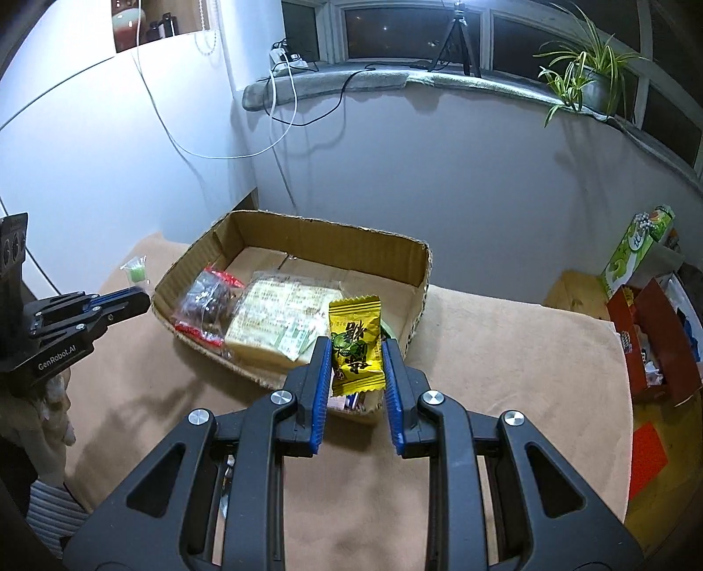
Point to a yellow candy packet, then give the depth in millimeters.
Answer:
(357, 341), 117 millimeters

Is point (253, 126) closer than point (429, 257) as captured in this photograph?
No

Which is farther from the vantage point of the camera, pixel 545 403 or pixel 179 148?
pixel 179 148

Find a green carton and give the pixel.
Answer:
(633,253)

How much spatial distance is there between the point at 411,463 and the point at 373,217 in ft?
2.077

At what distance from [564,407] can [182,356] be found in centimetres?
40.4

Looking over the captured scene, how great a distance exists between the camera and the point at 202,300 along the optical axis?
0.229m

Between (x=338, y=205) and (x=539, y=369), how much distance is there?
2.114 ft

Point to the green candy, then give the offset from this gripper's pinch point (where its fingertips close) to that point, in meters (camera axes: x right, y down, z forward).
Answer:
(136,273), offset (-0.169, -0.039, 0.032)

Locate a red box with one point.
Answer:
(650, 334)

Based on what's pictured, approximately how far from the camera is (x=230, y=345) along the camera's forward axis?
0.743 feet

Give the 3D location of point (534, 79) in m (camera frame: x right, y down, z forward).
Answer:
(0.830, -0.908, 0.776)

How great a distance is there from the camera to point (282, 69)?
1.812ft

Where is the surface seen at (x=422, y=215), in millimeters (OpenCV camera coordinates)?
(176, -160, 669)

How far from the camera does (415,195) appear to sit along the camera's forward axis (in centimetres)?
63.7

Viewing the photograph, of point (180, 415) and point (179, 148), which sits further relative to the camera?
point (179, 148)

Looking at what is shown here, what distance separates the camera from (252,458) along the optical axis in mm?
50

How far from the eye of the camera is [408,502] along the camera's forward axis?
0.497 feet

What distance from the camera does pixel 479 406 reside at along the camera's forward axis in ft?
0.655

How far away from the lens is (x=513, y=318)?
0.257 meters

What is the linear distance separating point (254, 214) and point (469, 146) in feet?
1.536
